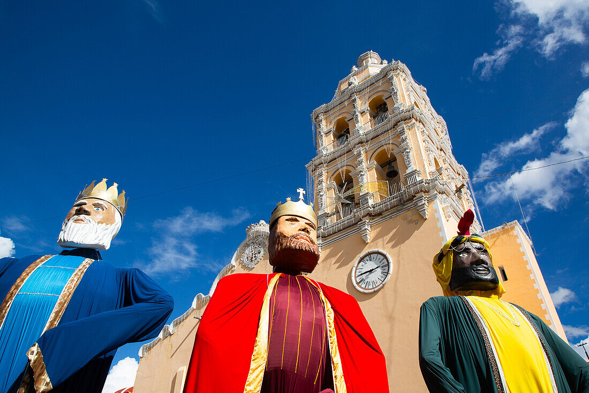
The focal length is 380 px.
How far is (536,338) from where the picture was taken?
121 inches

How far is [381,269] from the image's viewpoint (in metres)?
9.02

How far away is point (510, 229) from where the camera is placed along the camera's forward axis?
9.00m

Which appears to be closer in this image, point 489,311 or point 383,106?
point 489,311

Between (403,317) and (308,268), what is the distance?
5165 millimetres

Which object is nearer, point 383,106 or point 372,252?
point 372,252

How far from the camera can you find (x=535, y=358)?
113 inches

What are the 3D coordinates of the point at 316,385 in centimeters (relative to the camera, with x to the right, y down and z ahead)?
(16, 136, 272)

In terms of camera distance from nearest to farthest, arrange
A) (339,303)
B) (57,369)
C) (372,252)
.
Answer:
(57,369) → (339,303) → (372,252)

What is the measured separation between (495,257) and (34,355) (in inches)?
358

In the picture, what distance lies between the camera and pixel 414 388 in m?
7.01

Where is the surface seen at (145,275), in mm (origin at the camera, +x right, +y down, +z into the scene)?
(-1211, 646, 3078)

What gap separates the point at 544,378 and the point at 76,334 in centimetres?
324

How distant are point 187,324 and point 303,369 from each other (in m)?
12.3

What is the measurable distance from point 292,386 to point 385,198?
8433mm

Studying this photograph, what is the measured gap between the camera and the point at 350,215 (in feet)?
34.8

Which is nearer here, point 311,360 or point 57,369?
point 57,369

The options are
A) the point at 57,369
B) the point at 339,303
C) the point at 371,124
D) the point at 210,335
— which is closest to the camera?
the point at 57,369

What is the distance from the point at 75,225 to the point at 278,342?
81.4 inches

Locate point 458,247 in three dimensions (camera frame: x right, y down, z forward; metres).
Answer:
(1.67, 0.52, 3.83)

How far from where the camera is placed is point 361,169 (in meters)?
11.7

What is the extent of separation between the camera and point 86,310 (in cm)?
273

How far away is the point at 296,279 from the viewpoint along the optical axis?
11.1 ft
